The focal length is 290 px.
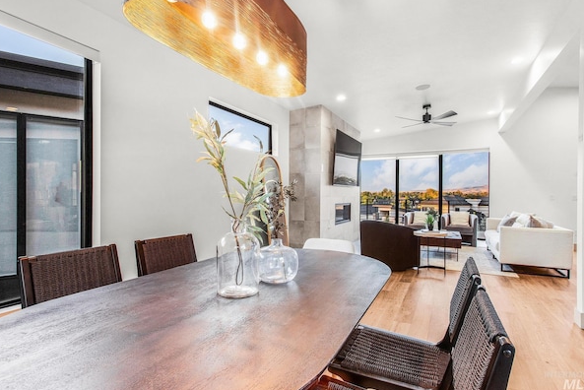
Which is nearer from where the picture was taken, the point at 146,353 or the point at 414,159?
the point at 146,353

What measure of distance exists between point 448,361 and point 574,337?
205 centimetres

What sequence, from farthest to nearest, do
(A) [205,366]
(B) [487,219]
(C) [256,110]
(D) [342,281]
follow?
(B) [487,219] → (C) [256,110] → (D) [342,281] → (A) [205,366]

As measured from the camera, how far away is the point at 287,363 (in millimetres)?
730

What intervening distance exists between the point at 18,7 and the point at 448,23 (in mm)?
3456

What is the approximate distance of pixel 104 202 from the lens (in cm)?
242

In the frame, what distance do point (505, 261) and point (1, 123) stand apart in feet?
18.6

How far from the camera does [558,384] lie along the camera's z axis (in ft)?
5.72

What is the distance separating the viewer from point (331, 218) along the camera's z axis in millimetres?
5537

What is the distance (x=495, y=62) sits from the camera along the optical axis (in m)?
3.87

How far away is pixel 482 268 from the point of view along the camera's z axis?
4460 mm

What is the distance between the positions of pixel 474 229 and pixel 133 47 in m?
6.49

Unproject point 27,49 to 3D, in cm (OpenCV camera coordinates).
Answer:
(-184, -101, 211)

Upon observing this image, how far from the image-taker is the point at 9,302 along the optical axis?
211cm

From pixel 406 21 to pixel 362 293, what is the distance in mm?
2692

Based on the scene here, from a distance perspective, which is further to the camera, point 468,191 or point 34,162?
point 468,191

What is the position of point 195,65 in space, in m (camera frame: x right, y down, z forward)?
(-1.04, -1.40, 3.22)

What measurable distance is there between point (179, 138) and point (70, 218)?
3.84 feet

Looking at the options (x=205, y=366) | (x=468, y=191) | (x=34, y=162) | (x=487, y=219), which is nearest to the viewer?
(x=205, y=366)

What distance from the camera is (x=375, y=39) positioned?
3.10 meters

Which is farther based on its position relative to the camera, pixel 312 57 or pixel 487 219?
pixel 487 219

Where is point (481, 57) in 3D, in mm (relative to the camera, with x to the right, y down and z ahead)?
(2414, -1752, 3687)

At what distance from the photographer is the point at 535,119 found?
630 centimetres
